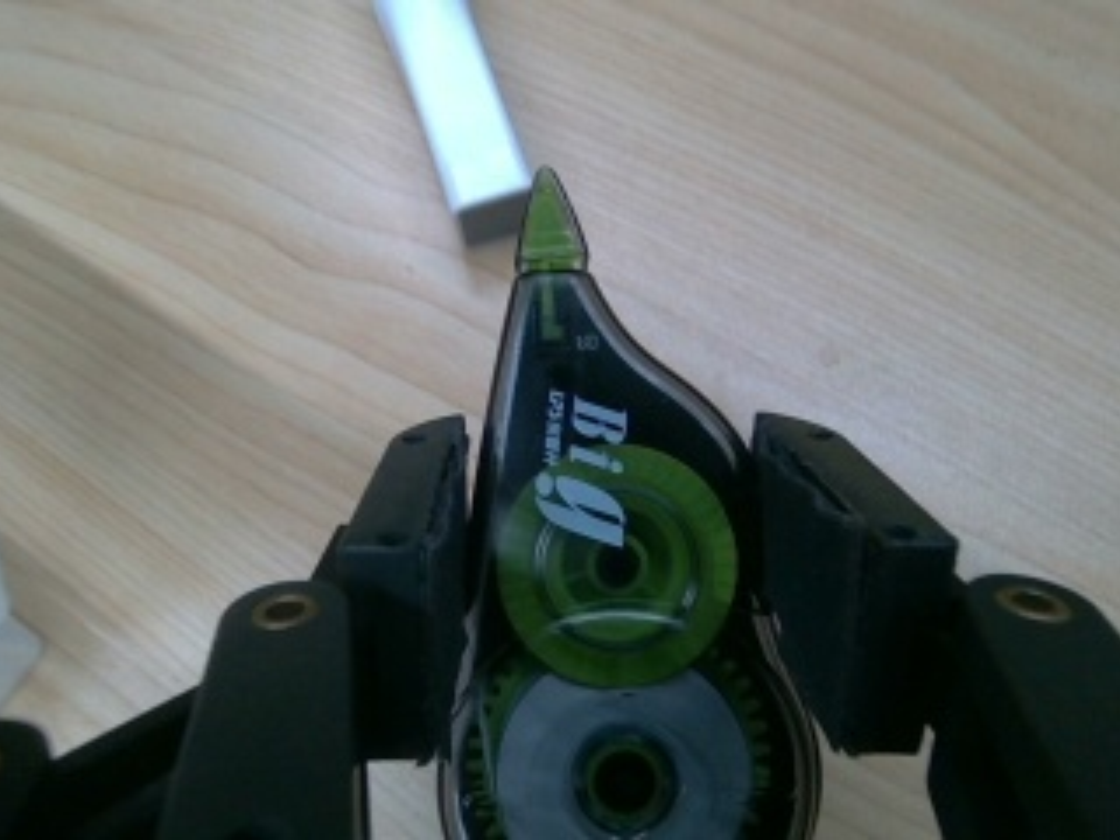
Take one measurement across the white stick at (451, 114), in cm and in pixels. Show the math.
Actual span: about 1.8 cm
Opposite edges: (422, 126), (497, 98)
Apparent span = sqrt((497 - 422)^2 + (126 - 98)^2) = 80 px
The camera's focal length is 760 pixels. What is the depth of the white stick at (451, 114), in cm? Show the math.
Distance = focal length * actual span / apparent span = 760 * 1.8 / 80 = 17.1 cm
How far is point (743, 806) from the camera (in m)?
0.09
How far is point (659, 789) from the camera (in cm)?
8.5
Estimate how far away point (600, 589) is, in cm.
8.8
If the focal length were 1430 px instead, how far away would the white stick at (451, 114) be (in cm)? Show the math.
Distance = focal length * actual span / apparent span = 1430 * 1.8 / 80 = 32.2 cm
